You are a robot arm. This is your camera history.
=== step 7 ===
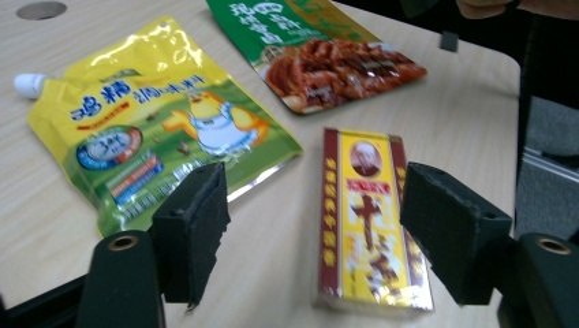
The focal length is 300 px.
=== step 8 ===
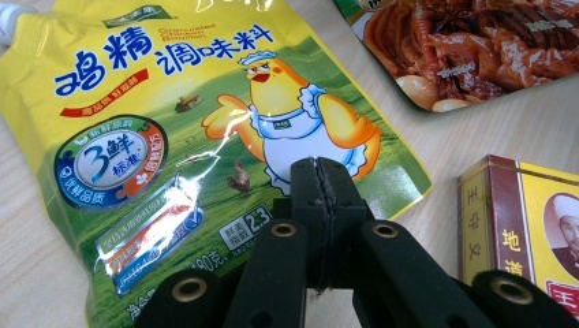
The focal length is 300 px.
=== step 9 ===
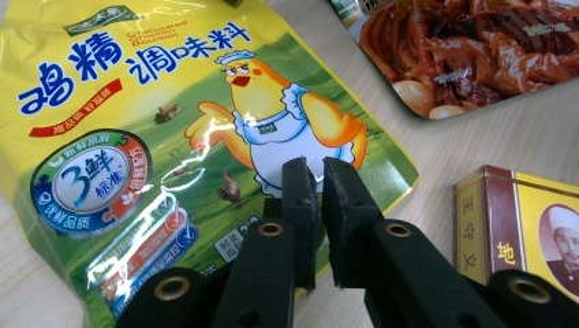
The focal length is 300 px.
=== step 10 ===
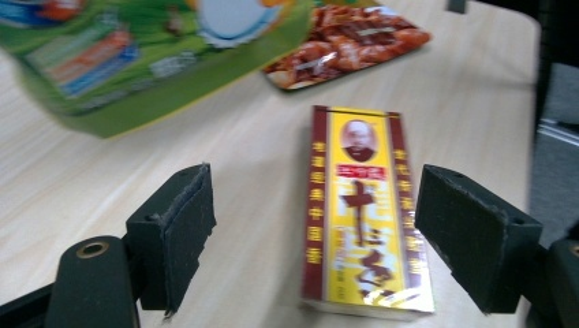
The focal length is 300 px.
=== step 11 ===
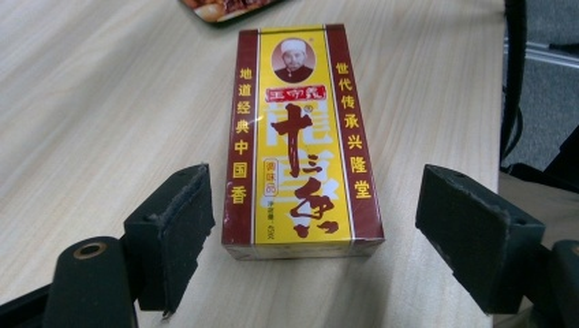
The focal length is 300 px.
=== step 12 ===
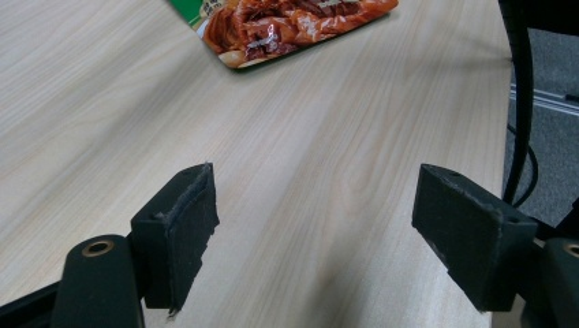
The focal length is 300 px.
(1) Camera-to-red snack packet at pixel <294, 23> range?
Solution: 0.237m.
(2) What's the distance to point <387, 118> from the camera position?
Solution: 0.189m.
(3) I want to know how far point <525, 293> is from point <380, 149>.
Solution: 0.113m.
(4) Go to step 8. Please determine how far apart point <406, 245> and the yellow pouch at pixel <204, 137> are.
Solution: 0.083m.
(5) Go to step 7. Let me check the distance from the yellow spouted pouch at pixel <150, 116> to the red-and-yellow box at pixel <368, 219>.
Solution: 0.167m.
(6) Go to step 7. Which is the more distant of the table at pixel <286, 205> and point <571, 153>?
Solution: Point <571, 153>.
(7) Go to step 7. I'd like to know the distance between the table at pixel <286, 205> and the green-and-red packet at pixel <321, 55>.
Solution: 0.176m.
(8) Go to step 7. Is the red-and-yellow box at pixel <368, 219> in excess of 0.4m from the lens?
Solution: Nope.
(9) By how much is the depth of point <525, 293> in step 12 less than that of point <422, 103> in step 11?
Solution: 0.095m.
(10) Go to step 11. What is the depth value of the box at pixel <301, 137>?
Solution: 0.126m.
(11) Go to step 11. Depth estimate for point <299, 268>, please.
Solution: 0.124m.
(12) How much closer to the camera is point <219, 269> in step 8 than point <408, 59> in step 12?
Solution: 0.124m.
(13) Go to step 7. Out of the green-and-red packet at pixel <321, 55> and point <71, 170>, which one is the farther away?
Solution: The green-and-red packet at pixel <321, 55>.
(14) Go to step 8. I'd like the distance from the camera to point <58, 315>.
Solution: 0.105m.
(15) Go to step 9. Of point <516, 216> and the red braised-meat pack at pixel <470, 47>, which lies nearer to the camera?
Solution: Point <516, 216>.
